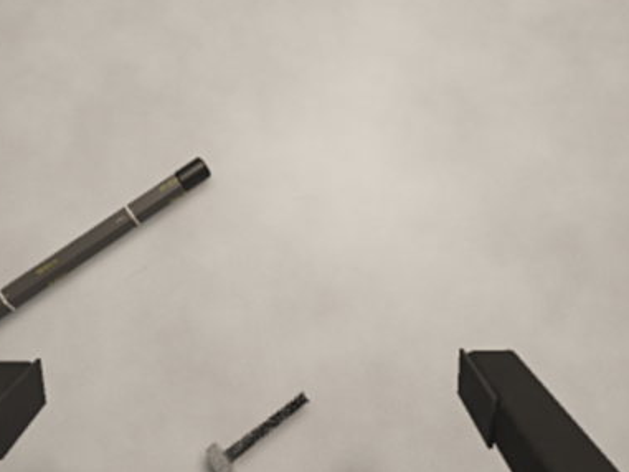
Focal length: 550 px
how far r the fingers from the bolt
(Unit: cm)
around 9.0 centimetres

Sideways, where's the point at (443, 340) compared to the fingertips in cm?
7.3 centimetres right

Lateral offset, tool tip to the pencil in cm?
8.0 centimetres left

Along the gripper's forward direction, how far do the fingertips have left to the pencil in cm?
around 9.3 centimetres

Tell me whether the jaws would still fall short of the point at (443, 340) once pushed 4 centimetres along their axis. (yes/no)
yes

